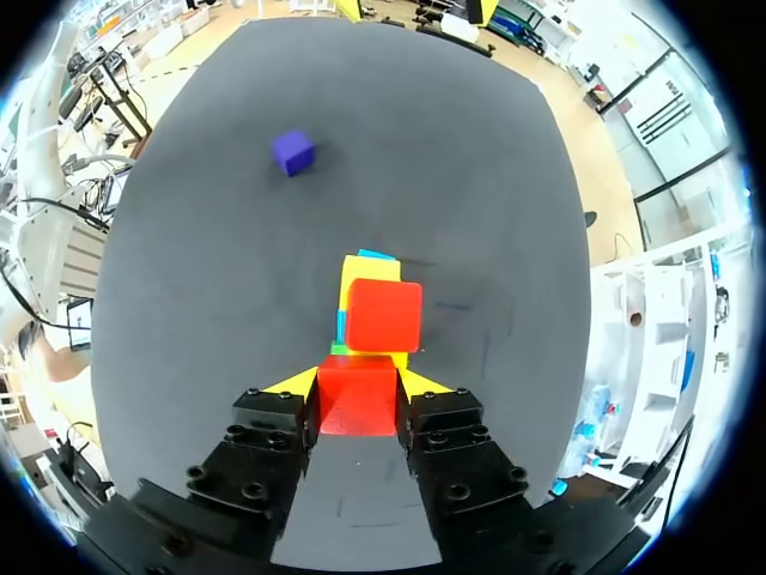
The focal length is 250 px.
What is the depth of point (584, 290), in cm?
26.5
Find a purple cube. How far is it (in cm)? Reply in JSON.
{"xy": [293, 149], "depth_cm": 20.3}
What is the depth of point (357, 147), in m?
0.246
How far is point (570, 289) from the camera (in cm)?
26.0
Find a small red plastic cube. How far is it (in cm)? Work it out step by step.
Position in the image: (384, 308)
Endpoints: (346, 313), (420, 319)
Apparent size = sqrt((420 - 346)^2 + (319 - 313)^2) = 74 px
True size: about 3.1 cm
Depth = focal length * true size / apparent size = 250 * 3.1 / 74 = 10.5 cm
